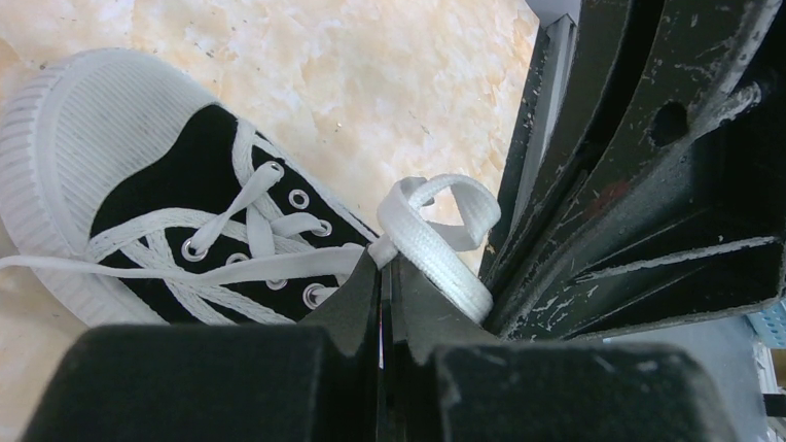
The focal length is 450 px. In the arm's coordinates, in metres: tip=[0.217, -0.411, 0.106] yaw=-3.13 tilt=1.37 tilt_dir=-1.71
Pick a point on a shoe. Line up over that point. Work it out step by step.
Shoe: at (174, 228)
Going straight down, the gripper lands at: (389, 252)
Offset right in the image ≈ -0.059 m
Offset up in the image ≈ 0.009 m
Image right, in the arm's axes = (cos(yaw), sin(yaw)) = (cos(-3.13), sin(-3.13)) = (-1.000, -0.012)
Image up, in the arm's axes = (-sin(yaw), cos(yaw)) = (0.012, -1.000)
Move = offset right · image right + offset up · image up = -0.059 · (-1.000, -0.012) + 0.009 · (0.012, -1.000) = (0.059, -0.008) m
Target = tip + move = (0.217, -0.411) + (0.059, -0.008) = (0.276, -0.419) m
Distance to move = √(0.059² + (-0.008)²) = 0.060 m
Lined up to begin with (within 0.02 m)? 0.060 ≥ 0.02, so no
